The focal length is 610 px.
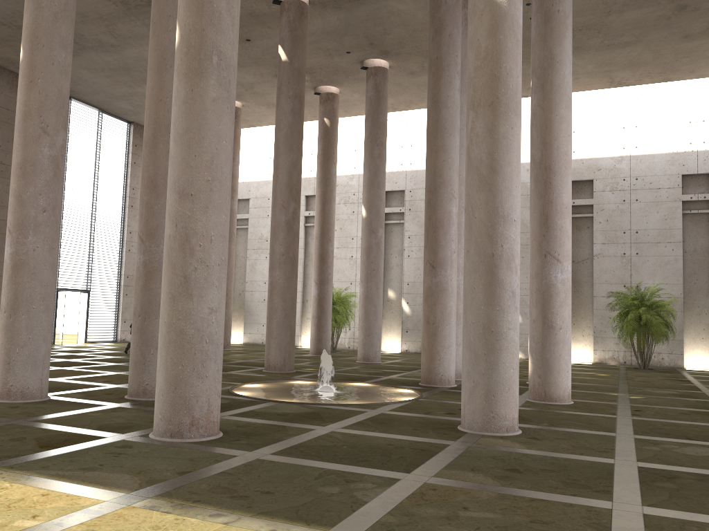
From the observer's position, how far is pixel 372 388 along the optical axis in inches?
521

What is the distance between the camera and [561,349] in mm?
11822

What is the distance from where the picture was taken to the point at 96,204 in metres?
27.4

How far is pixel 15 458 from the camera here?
6.24 m

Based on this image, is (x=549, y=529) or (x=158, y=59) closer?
(x=549, y=529)

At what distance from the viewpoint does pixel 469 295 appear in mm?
8706

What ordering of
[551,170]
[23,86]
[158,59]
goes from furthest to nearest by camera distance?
1. [551,170]
2. [158,59]
3. [23,86]

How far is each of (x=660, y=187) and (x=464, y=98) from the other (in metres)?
11.6

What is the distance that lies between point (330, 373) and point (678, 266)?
55.2 ft

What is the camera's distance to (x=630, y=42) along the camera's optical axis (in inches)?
767

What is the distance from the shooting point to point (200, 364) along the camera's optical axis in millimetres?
7420

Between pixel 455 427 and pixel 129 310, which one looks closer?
pixel 455 427

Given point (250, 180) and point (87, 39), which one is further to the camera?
point (250, 180)

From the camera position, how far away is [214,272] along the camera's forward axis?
7.60 m

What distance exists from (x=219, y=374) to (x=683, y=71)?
68.4ft

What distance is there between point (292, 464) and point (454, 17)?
12084mm

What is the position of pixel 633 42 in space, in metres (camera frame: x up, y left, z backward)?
(7.09, -8.86, -19.48)

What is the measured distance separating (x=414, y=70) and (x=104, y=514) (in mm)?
20150

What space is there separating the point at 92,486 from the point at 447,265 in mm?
10197

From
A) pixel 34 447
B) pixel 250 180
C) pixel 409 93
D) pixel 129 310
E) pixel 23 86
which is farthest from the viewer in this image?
pixel 250 180

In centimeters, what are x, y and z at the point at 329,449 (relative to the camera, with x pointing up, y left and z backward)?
(-213, 29, -709)

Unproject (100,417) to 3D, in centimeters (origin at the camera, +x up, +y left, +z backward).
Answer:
(-216, 359, -868)

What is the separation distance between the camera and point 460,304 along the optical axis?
1593 cm
